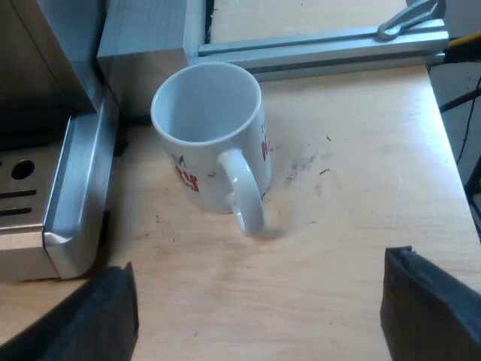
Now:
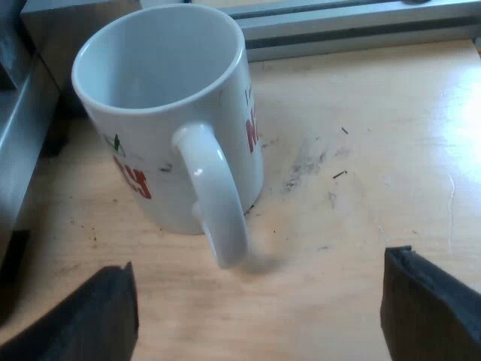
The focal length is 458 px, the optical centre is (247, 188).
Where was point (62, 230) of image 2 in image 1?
[133, 210]
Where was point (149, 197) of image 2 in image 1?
[198, 190]
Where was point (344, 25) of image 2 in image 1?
[330, 57]
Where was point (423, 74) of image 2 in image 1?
[387, 95]
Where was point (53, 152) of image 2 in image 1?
[119, 153]
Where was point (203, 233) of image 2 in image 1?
[231, 213]
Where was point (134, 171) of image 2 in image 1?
[190, 175]
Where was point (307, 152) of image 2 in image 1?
[302, 154]
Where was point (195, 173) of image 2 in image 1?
[233, 180]
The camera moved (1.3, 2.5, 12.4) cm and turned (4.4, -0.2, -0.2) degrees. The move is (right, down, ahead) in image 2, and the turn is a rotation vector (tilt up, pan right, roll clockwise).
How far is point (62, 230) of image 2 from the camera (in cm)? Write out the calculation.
Same point in image 1: (133, 210)
Lens distortion: small
Without the rotation = (133, 210) rotated by (-4.4, 0.2, 0.2) degrees = (134, 245)
Shift in x = 134 - 62 = 72 px
Pixels from centre = 134 - 247 = -113 px
Depth = (focal length * move right - pixels from centre * move ahead) / shift = (458 * 1.3 - (-113) * 12.4) / 72 = (595.4 - (-1401.2)) / 72 = 1996.6 / 72 = 27.7 cm
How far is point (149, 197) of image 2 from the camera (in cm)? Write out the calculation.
Same point in image 1: (198, 190)
Lens distortion: small
Without the rotation = (198, 190) rotated by (-4.4, 0.2, 0.2) degrees = (199, 225)
Shift in x = 199 - 149 = 50 px
Pixels from centre = 199 - 247 = -48 px
Depth = (focal length * move right - pixels from centre * move ahead) / shift = (458 * 1.3 - (-48) * 12.4) / 50 = (595.4 - (-595.2)) / 50 = 1190.6 / 50 = 23.8 cm
